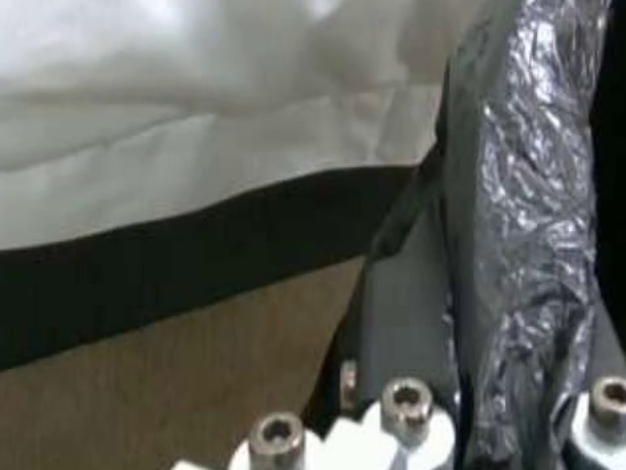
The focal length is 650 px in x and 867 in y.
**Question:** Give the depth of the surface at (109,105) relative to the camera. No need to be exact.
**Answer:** The surface at (109,105) sits about 17 cm away.

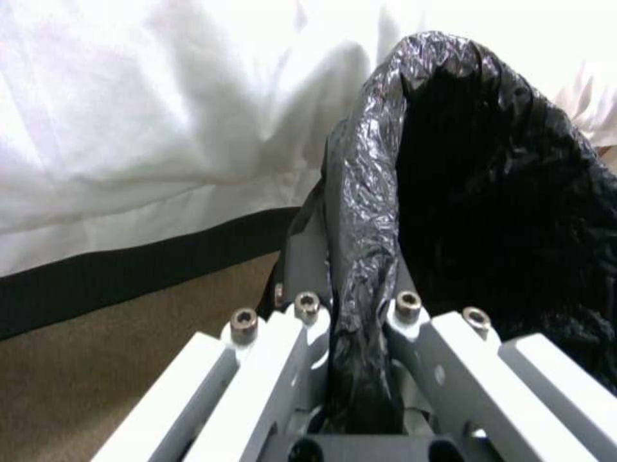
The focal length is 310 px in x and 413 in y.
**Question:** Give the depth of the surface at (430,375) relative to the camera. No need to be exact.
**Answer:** The surface at (430,375) sits about 8 cm away.

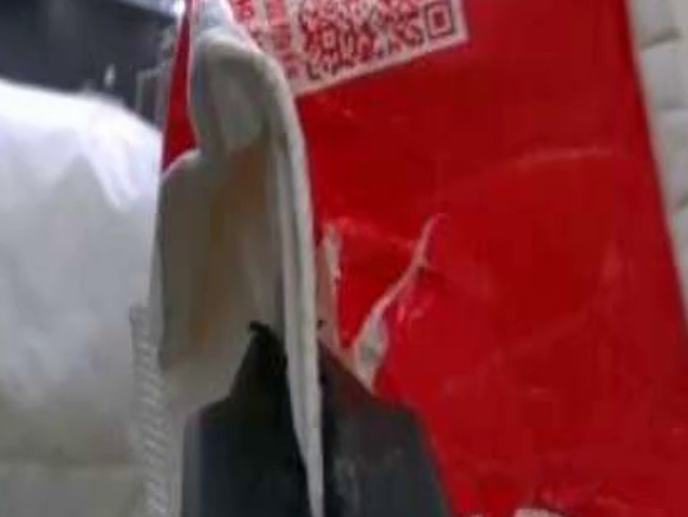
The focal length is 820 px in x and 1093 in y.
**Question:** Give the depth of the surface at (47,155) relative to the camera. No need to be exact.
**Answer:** The surface at (47,155) sits about 54 cm away.

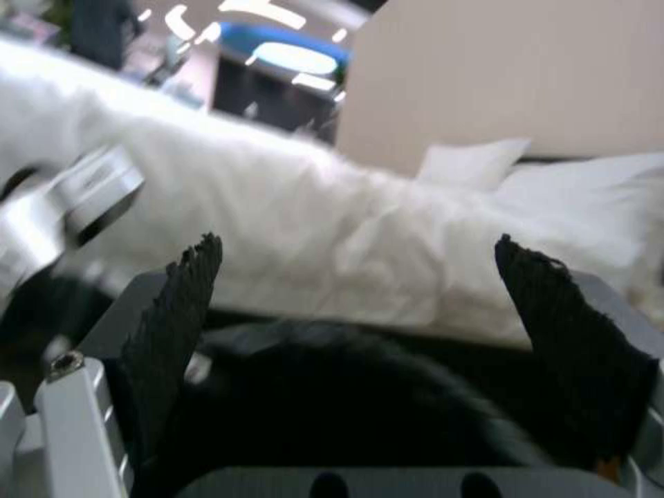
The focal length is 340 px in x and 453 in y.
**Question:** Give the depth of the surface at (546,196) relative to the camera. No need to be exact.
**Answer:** The surface at (546,196) sits about 124 cm away.

